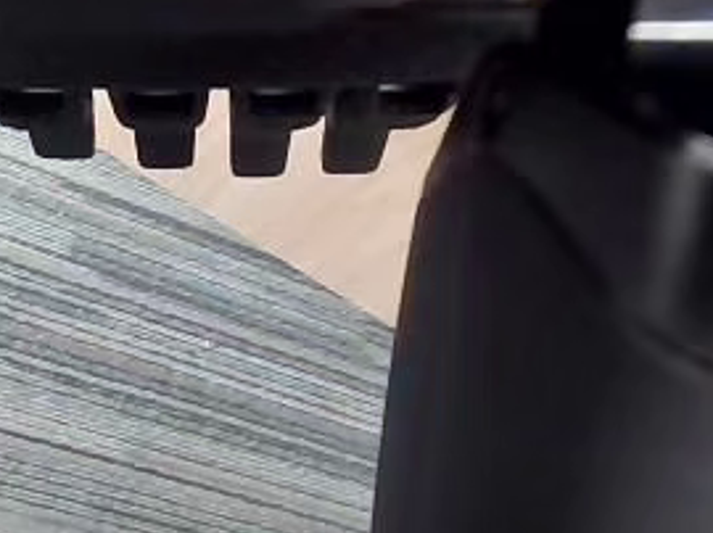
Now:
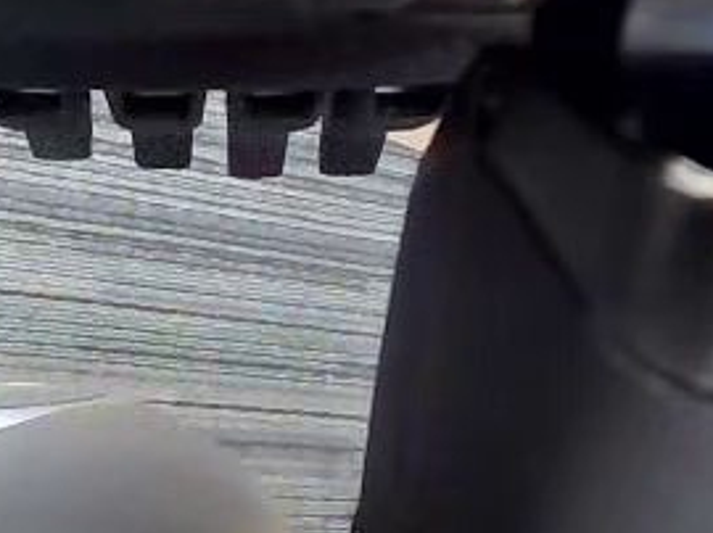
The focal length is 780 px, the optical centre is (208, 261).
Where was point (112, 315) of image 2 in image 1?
[130, 477]
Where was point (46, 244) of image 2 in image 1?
[78, 397]
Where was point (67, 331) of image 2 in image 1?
[83, 487]
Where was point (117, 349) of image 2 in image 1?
[130, 514]
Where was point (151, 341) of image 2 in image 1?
[165, 511]
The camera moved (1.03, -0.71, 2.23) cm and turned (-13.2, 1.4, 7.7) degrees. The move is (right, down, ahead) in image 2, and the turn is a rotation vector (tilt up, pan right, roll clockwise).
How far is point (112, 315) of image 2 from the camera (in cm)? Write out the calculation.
Match in image 1: (130, 477)
Lens distortion: small
Without the rotation = (130, 477) rotated by (13.2, -1.4, -7.7) degrees = (131, 302)
Shift in x = 131 - 112 = 19 px
Pixels from centre = 131 - 208 = -77 px
Depth = (focal length × move right - pixels from centre × move ahead) / shift = (780 × 1.03 - (-77) × 2.23) / 19 = (803.4 - (-171.71)) / 19 = 975.11 / 19 = 51.3 cm
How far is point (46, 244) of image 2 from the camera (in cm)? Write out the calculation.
Match in image 1: (78, 397)
Lens distortion: small
Without the rotation = (78, 397) rotated by (13.2, -1.4, -7.7) degrees = (68, 234)
Shift in x = 68 - 46 = 22 px
Pixels from centre = 68 - 208 = -140 px
Depth = (focal length × move right - pixels from centre × move ahead) / shift = (780 × 1.03 - (-140) × 2.23) / 22 = (803.4 - (-312.2)) / 22 = 1115.6 / 22 = 50.7 cm
